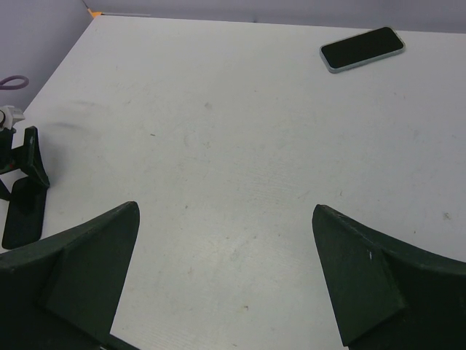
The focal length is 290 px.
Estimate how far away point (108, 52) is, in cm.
74.6
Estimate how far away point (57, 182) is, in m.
0.577
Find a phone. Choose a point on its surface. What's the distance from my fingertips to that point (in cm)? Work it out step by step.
Where the fingertips would meet: pixel (225, 210), depth ≈ 14.9 cm
Phone: pixel (374, 45), depth ≈ 56.7 cm
Ahead = object depth - fingertip depth = 56.7 - 14.9 = 41.8 cm
Right of the fingertips ≈ 28.9 cm
Down from the fingertips ≈ -27.5 cm
Total distance = √(ahead² + right² + down²) = √(41.8² + 28.9² + (-27.5)²) = 57.8 cm
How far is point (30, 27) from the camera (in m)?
0.741
